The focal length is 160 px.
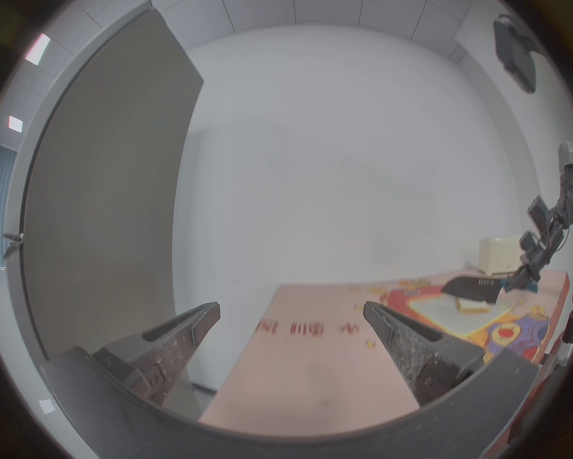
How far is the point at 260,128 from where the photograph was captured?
530 millimetres

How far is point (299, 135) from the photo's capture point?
518 mm

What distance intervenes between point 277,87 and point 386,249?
2.572 feet

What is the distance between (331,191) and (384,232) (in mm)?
239

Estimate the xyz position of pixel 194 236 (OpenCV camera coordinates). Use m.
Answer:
(-0.343, 0.030, 0.532)

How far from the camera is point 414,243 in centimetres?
48.1

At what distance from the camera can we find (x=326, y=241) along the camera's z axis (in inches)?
19.64

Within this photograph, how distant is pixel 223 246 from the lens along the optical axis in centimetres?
52.3

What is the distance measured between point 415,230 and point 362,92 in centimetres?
61.5

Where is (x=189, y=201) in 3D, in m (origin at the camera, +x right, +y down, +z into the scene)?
(-0.370, -0.101, 0.536)

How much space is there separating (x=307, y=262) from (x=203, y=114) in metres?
0.761

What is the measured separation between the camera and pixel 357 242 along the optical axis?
49.3 centimetres

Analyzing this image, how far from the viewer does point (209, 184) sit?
53.2 centimetres

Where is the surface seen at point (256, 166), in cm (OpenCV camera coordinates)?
(-10.7, -21.6, 52.1)

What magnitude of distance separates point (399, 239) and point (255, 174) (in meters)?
0.564

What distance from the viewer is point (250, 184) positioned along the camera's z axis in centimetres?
52.0

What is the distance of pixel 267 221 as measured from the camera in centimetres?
51.2

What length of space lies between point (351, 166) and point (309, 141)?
0.175 meters
